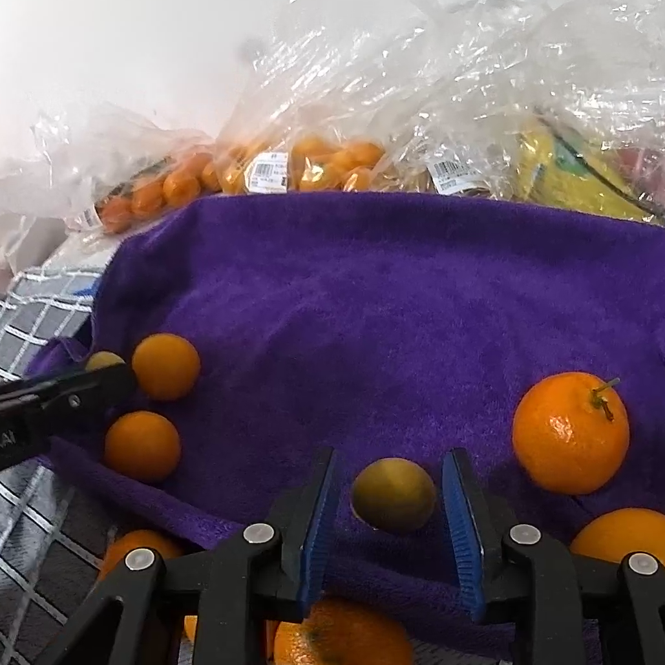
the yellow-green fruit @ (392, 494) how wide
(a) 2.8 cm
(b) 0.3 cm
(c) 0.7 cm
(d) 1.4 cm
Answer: (a) 2.8 cm
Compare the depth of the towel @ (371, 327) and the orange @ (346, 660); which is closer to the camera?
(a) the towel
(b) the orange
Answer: (b) the orange
